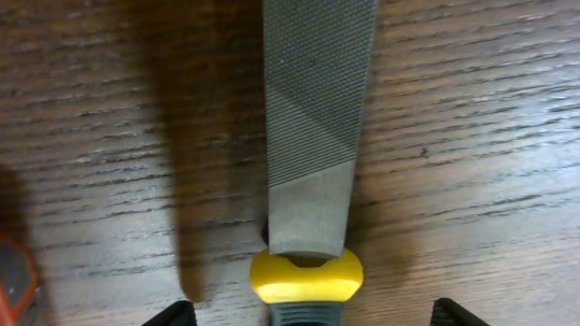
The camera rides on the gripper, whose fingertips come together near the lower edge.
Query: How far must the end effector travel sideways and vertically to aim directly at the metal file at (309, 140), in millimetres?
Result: left by 0 and up by 54
